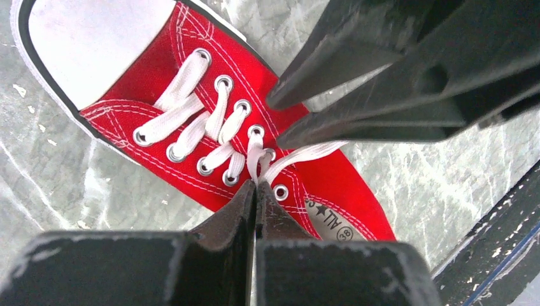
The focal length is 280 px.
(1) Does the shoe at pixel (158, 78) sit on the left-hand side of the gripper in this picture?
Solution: Yes.
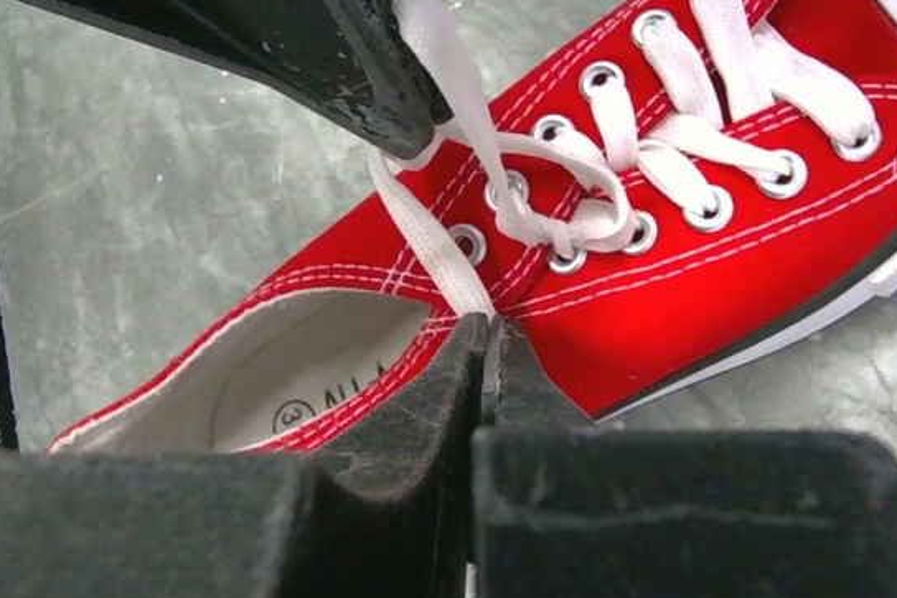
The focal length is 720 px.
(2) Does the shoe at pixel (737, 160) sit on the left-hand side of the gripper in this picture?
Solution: No.
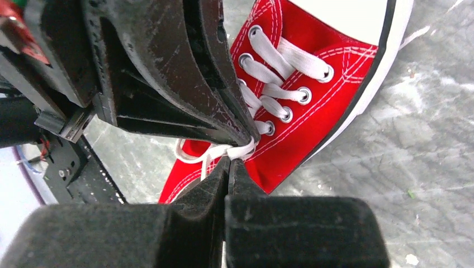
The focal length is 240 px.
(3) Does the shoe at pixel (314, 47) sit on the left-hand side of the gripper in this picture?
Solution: No.
